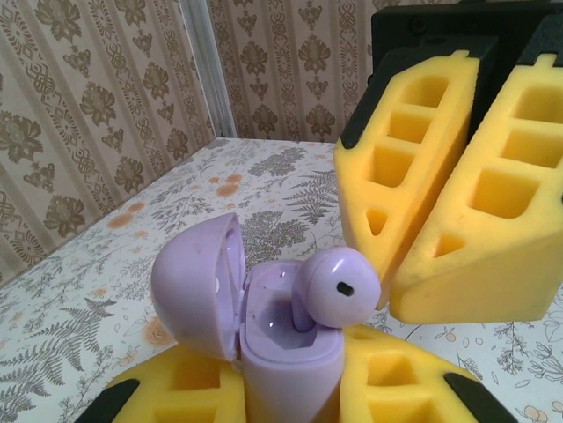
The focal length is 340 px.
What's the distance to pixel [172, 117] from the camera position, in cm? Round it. It's roughly 74 centimetres from the lens.
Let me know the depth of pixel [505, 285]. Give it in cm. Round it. The camera is 7 centimetres from pixel [505, 285].
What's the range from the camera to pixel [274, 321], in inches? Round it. It's about 3 inches away.
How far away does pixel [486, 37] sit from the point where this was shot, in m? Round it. Roughly 0.09 metres from the viewpoint.
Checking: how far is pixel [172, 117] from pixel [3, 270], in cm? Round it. About 41 centimetres apart.
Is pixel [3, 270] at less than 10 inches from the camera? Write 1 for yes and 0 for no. 0
